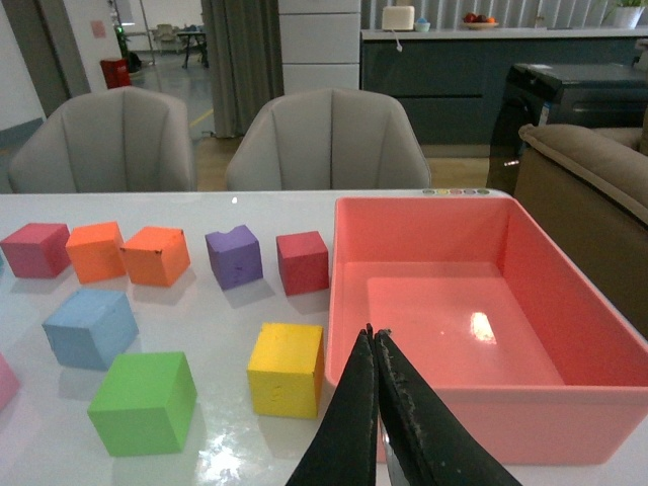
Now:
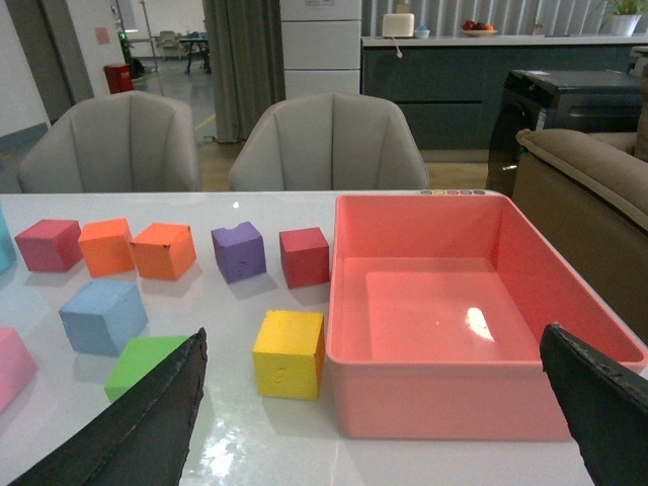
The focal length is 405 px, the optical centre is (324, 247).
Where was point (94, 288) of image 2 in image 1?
[81, 298]
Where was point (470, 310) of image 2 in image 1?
[476, 319]
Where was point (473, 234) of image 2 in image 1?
[478, 237]
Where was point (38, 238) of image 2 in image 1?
[25, 243]
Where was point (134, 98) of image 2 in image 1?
[127, 94]
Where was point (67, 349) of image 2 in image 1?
[53, 363]
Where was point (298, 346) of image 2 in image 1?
[295, 363]
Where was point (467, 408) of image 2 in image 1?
[477, 433]
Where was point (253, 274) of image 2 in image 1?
[249, 280]
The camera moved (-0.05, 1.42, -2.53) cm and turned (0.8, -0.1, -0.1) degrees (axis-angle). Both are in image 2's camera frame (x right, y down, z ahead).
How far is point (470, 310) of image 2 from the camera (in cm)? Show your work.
Match in image 1: (476, 319)
Lens distortion: small
With the camera's turn undone = (476, 319) rotated by (-0.8, 0.1, 0.1) degrees = (477, 325)
Parallax in y = 325 - 310 = 15 px
Pixels from centre = 325 - 247 = 78 px
Depth = (focal length · move down - pixels from centre · move ahead) / parallax = (405 · 1.42 - 78 · (-2.53)) / 15 = (575.1 - (-197.34)) / 15 = 772.44 / 15 = 51.5 cm
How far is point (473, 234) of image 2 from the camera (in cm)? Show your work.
Match in image 1: (478, 237)
Lens distortion: small
With the camera's turn undone = (478, 237) rotated by (-0.8, 0.1, 0.1) degrees = (479, 243)
Parallax in y = 243 - 234 = 9 px, too small to triangulate
Depth ≈ 60.4 cm
